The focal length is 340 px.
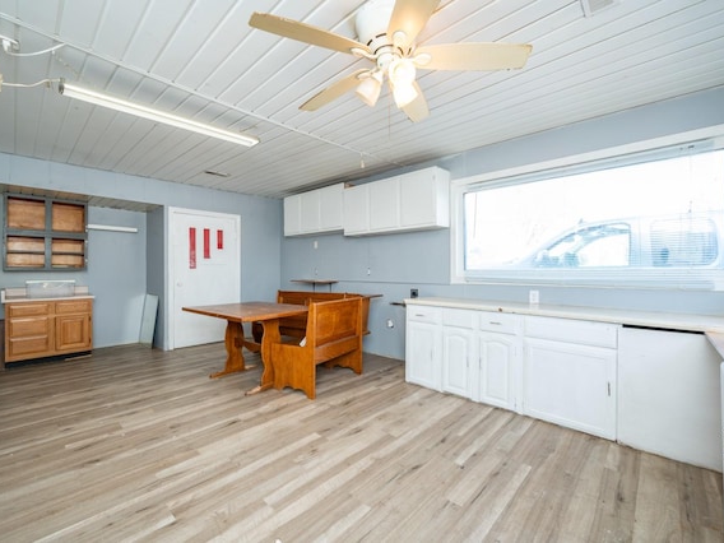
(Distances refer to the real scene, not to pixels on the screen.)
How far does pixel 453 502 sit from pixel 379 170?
3977mm

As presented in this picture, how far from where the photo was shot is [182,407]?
303cm

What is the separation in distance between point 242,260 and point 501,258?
14.0ft

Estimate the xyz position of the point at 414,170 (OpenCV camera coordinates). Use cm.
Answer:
(70, -134, 446)

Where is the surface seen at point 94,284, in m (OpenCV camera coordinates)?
(-4.13, 0.21, 5.20)

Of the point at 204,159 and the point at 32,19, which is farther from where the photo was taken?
the point at 204,159

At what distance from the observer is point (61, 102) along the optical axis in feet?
9.01

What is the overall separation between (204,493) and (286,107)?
2.79m

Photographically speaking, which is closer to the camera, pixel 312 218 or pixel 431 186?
pixel 431 186

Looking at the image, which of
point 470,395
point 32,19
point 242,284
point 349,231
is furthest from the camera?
point 242,284

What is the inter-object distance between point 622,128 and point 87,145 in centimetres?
528

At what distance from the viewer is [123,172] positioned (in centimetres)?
465

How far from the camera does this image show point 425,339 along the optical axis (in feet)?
11.7

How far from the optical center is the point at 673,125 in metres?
2.70

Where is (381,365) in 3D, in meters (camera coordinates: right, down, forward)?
(0.26, 1.21, 4.37)

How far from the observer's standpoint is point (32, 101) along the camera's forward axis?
107 inches

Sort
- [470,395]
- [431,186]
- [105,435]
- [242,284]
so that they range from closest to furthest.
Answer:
[105,435]
[470,395]
[431,186]
[242,284]

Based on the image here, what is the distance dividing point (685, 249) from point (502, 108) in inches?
71.6

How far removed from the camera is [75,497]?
1829 millimetres

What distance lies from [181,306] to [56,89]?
3.32 metres

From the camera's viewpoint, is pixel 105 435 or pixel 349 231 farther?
pixel 349 231

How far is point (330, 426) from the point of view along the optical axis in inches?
105

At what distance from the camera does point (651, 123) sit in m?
2.79
